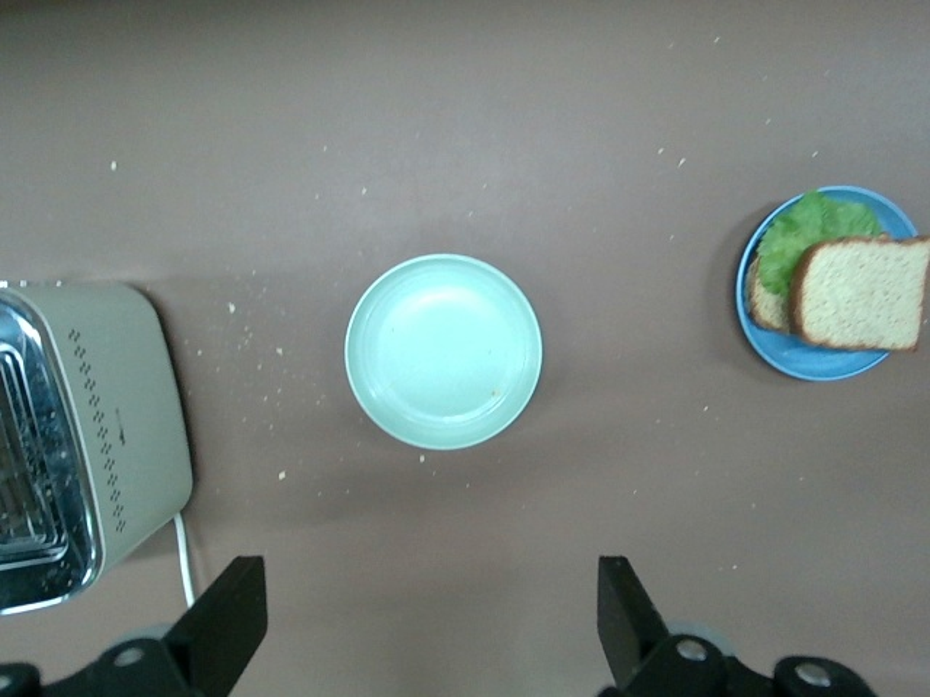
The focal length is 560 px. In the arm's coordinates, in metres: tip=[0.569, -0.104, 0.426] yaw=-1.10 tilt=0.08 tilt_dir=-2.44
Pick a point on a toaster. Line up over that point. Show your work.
Toaster: pixel (95, 453)
Spot straight below the gripper: (452, 347)
Offset right in the picture ≈ -0.277 m
Offset up in the picture ≈ -0.052 m
Picture right, in the arm's axes = (cos(yaw), sin(yaw)) = (cos(-1.10), sin(-1.10)) = (0.454, -0.891)
Picture up, in the arm's axes = (-sin(yaw), cos(yaw)) = (0.891, 0.454)
Move = offset right × picture right + offset up × picture up = -0.277 × (0.454, -0.891) + (-0.052) × (0.891, 0.454) = (-0.172, 0.223) m
Goal = tip + move = (0.569, -0.104) + (-0.172, 0.223) = (0.397, 0.119) m
Length of the move = √((-0.172)² + 0.223²) = 0.282 m
Lined up to begin with (within 0.02 m)? 0.282 ≥ 0.02, so no
